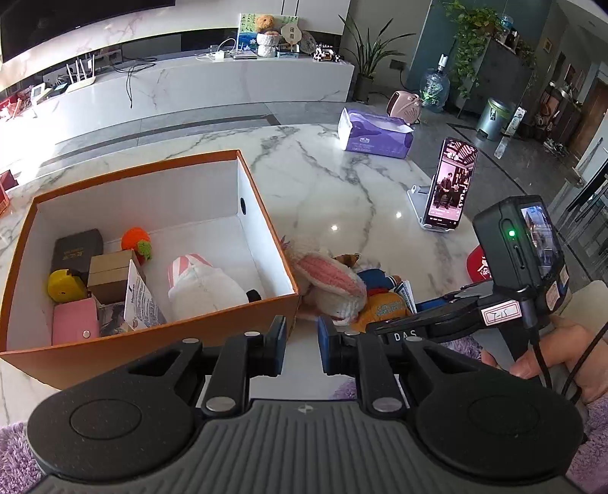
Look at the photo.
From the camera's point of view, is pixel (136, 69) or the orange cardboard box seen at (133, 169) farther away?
It's pixel (136, 69).
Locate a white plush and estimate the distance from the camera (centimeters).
(205, 289), 24.7 centimetres
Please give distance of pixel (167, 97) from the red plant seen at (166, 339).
I can't tell, because I don't see any red plant.
